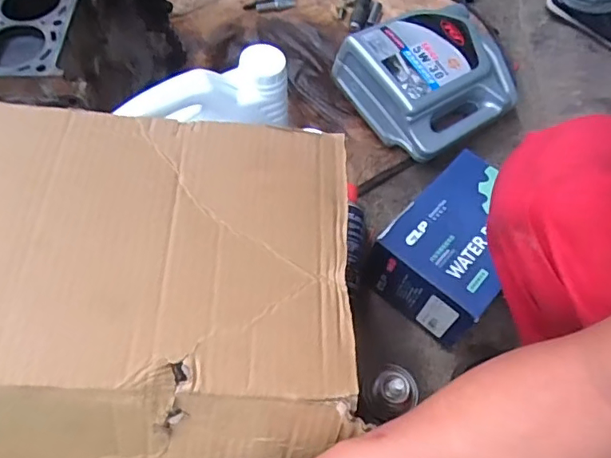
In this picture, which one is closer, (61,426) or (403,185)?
(61,426)

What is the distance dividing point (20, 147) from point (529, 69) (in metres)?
0.895

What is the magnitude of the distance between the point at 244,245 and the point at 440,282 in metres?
0.303

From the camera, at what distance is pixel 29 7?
0.618 meters

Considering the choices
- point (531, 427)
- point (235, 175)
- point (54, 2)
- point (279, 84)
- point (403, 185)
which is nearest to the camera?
point (531, 427)

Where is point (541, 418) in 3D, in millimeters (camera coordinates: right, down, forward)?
(147, 118, 318)

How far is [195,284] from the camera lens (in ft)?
1.294

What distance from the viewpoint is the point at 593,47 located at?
96.4 cm

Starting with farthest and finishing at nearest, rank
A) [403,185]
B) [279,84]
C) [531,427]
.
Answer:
[403,185]
[279,84]
[531,427]

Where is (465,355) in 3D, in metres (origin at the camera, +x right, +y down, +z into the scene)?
(0.219, 0.173, 0.700)

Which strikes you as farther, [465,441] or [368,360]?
[368,360]

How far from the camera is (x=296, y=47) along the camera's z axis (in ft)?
3.154

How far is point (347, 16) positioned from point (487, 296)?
2.215 feet

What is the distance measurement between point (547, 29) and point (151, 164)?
2.988 ft

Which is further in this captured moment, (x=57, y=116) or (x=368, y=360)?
(x=368, y=360)

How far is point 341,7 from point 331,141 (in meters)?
0.680

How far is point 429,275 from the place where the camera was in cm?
63.0

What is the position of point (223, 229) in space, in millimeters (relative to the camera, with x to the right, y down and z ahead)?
(-68, 0, 421)

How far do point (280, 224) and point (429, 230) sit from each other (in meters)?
0.294

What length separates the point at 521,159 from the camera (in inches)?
15.38

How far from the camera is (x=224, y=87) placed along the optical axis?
1.746 ft

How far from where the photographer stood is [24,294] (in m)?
0.365

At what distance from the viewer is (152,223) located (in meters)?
0.415
